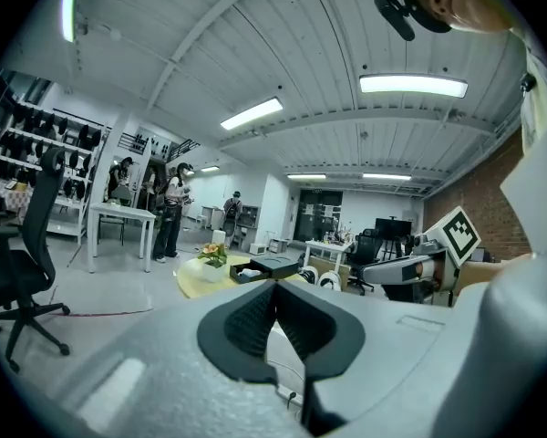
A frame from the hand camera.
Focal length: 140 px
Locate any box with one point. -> (250, 273)
